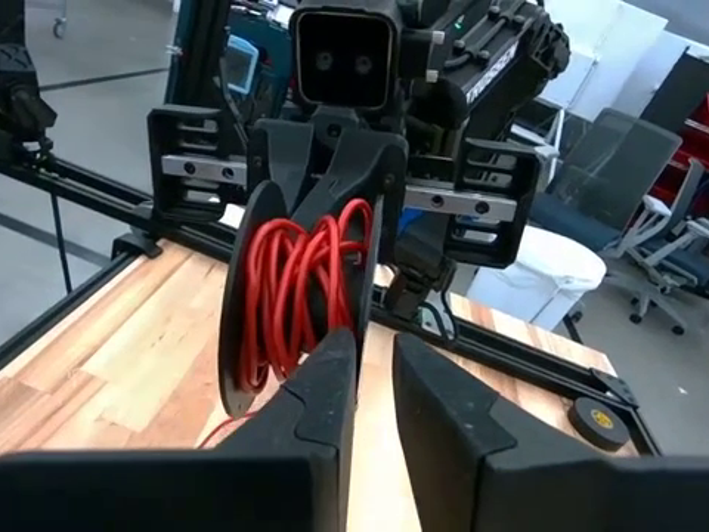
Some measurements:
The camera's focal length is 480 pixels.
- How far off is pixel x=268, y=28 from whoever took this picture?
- Somewhere near 217.9 cm.
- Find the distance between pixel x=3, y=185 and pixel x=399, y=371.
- I'd say 237.6 cm.
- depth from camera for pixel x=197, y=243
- Approximately 67.4 cm.
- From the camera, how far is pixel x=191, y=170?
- I'd say 23.6 cm.
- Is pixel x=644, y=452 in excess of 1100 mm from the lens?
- nope
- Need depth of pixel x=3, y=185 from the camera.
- 191.9 cm or so.
